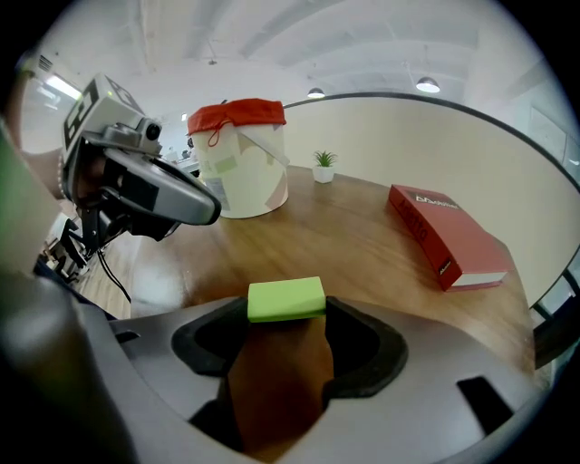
Query: Compare the flat lime-green block located at (286, 298) with the spot at (271, 251): which one is closer to the camera?
(A) the flat lime-green block located at (286, 298) (B) the spot at (271, 251)
Result: A
Query: Where along the depth axis is the spot at (228, 170), counting from the camera?
(A) 62 centimetres (B) 11 centimetres (C) 35 centimetres (D) 20 centimetres
Result: D
Query: between the spot at (189, 255) and the spot at (271, 172) which is further from camera
(A) the spot at (271, 172) (B) the spot at (189, 255)
Result: A
Query: Estimate the distance from the camera to the spot at (310, 329).
(A) 10 centimetres (B) 16 centimetres
Result: A
Query: What's the distance from my viewpoint to the spot at (290, 134)?
(A) 53 centimetres (B) 28 centimetres
Result: A
Query: Where along the depth axis is the spot at (284, 167), counting from the camera?
(A) 12 centimetres (B) 25 centimetres
Result: B
Query: Length of the straight line joining the spot at (271, 172) and the flat lime-green block located at (286, 298)?
(A) 12 centimetres (B) 36 centimetres (C) 7 centimetres (D) 21 centimetres
Result: D
